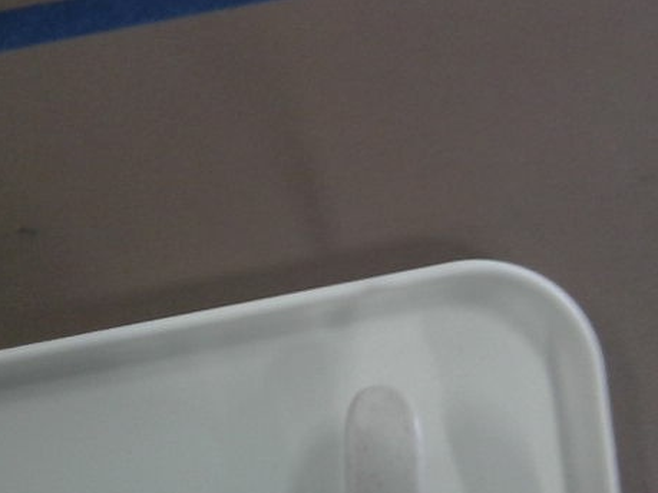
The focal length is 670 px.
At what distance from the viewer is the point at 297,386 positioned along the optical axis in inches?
7.41

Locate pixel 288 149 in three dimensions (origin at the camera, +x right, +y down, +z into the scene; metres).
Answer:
(-0.012, -0.028, 0.196)

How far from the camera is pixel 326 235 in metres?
0.196

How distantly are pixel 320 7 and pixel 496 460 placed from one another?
13.9 centimetres

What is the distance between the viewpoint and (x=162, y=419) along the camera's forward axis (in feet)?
0.614

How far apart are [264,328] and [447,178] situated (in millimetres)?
69

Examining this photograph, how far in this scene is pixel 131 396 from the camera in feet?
0.614

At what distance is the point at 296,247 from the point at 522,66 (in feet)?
0.281

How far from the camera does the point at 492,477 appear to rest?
185mm

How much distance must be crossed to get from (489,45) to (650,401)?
0.115m

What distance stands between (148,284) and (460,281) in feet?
0.295

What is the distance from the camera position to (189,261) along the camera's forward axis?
195mm

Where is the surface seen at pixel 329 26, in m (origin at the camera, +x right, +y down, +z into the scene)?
(0.000, -0.064, 0.196)

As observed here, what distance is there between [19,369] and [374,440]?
10.0cm

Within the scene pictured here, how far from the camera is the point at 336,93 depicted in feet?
0.645

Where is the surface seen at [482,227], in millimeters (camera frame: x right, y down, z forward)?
(45, -6, 197)

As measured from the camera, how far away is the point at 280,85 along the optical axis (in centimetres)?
19.6

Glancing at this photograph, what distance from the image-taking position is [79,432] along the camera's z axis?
187 mm
